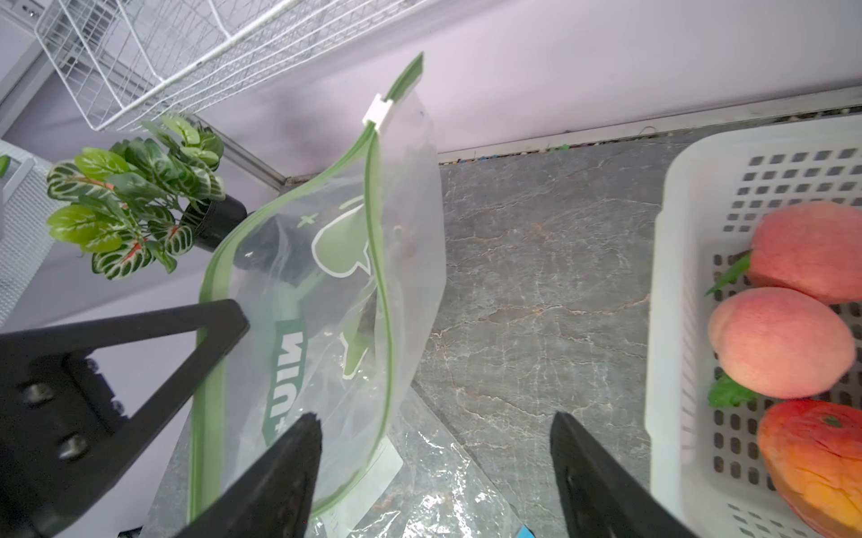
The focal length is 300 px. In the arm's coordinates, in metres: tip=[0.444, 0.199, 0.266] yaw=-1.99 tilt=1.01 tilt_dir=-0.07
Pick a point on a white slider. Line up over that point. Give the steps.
White slider: pixel (378, 113)
Spot straight below the gripper: (559, 426)
Gap right in the image ≈ -0.012 m
Gap up in the image ≈ 0.112 m
Image right, in the arm's axes = (cos(yaw), sin(yaw)) = (cos(-1.99), sin(-1.99)) = (-0.407, -0.913)
Image up, in the arm's axes = (-sin(yaw), cos(yaw)) = (0.913, -0.407)
Move = gap right × image right + gap up × image up = -0.012 × (-0.407, -0.913) + 0.112 × (0.913, -0.407) = (0.107, -0.035) m
Target = tip + move = (0.444, 0.199) + (0.107, -0.035) = (0.551, 0.164) m
Length of the move = √(0.107² + (-0.035)²) = 0.113 m
Lined up already (within 0.02 m)? 0.113 ≥ 0.02, so no
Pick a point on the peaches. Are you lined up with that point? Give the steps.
Peaches: pixel (779, 339)
Spot straight below the gripper: (559, 426)
Gap right in the image ≈ 0.150 m
Gap up in the image ≈ 0.048 m
Image right, in the arm's axes = (cos(yaw), sin(yaw)) = (cos(-1.99), sin(-1.99)) = (-0.407, -0.913)
Image up, in the arm's axes = (-sin(yaw), cos(yaw)) = (0.913, -0.407)
Move = gap right × image right + gap up × image up = 0.150 × (-0.407, -0.913) + 0.048 × (0.913, -0.407) = (-0.017, -0.156) m
Target = tip + move = (0.444, 0.199) + (-0.017, -0.156) = (0.427, 0.043) m
Length of the move = √((-0.017)² + (-0.156)²) = 0.157 m
Lined up (within 0.02 m)? 0.157 ≥ 0.02, so no
